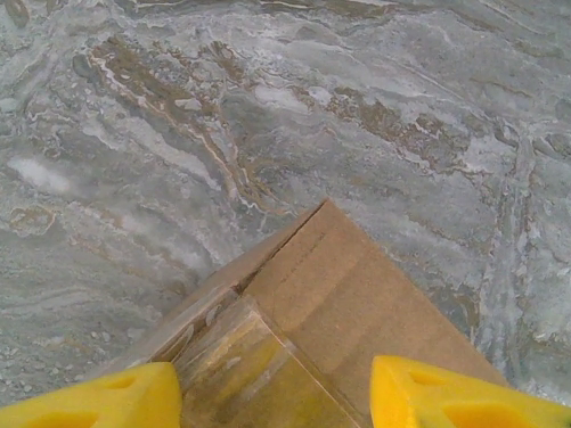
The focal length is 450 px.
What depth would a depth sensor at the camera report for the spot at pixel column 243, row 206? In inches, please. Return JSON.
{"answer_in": 11.0}
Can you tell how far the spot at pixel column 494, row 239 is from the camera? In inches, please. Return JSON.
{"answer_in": 13.6}
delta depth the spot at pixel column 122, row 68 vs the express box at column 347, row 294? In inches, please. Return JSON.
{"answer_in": 6.2}
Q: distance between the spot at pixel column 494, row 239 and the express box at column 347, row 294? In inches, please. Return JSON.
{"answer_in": 10.8}
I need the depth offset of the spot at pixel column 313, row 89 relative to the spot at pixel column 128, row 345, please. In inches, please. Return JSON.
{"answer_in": 3.0}
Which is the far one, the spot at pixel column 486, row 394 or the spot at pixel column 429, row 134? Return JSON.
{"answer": "spot at pixel column 429, row 134"}
